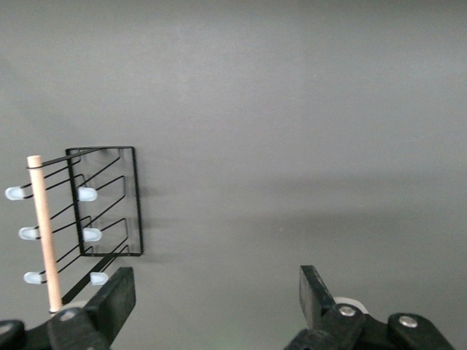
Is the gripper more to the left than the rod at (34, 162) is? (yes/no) No
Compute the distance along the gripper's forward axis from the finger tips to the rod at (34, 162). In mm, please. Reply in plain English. Close to 212 millimetres.
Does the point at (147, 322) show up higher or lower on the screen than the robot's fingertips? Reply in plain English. In the frame, the point at (147, 322) appears lower than the robot's fingertips.
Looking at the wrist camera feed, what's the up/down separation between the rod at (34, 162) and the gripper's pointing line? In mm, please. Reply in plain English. Offset is 65 millimetres up.
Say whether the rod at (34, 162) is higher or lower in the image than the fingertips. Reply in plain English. In the image, the rod at (34, 162) appears higher than the fingertips.
